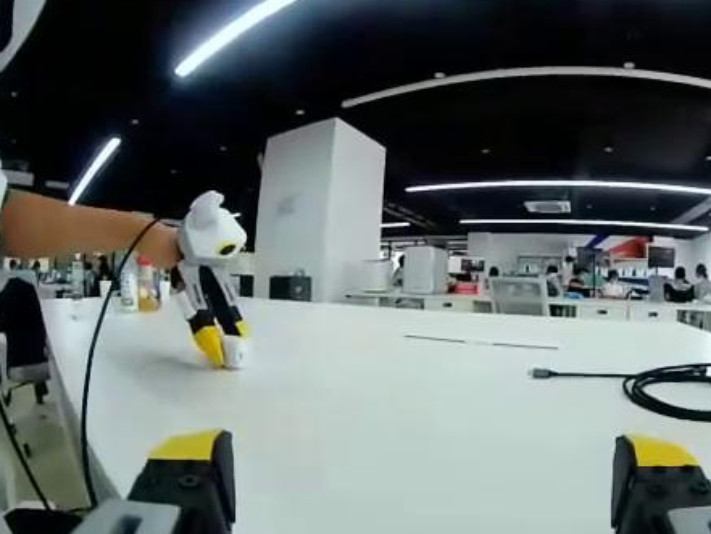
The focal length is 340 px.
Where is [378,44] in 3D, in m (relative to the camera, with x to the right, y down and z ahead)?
(0.091, -1.832, 2.372)

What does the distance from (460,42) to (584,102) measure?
145.5 cm

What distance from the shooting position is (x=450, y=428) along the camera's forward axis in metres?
0.226

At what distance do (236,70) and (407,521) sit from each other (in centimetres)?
345.5

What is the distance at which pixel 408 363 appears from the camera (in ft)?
1.441

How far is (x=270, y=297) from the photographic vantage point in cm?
336.0

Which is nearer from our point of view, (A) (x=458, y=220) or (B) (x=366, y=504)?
(B) (x=366, y=504)

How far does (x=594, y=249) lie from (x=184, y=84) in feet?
20.644

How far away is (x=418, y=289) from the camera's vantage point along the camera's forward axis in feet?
9.272

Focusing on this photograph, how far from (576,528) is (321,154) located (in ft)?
11.940

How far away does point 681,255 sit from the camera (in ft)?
13.362

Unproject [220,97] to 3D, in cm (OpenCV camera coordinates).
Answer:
(-152.3, -179.4, 312.5)

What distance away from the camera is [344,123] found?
3528 mm

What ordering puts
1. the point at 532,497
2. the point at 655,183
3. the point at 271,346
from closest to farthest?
1. the point at 532,497
2. the point at 271,346
3. the point at 655,183

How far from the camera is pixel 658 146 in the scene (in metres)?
2.684

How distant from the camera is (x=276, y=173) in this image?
376.9 cm

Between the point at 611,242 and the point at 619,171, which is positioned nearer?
the point at 619,171

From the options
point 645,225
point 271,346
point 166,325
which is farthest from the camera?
point 645,225

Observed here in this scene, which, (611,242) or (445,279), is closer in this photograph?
(445,279)

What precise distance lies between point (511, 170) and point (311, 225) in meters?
3.038

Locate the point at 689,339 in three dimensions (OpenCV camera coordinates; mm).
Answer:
(694, 144, 446)

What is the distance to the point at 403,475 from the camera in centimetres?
16.4

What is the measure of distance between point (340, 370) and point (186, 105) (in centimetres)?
390.7
